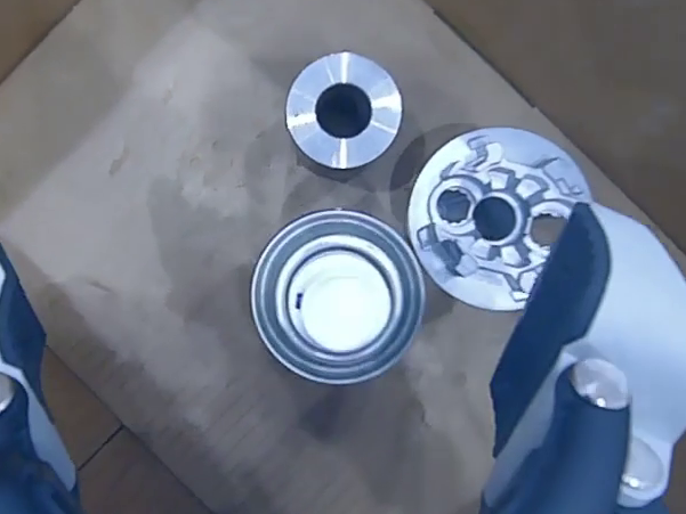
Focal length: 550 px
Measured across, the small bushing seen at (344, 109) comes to 3.9 centimetres.
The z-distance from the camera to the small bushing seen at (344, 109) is 19.3 centimetres.
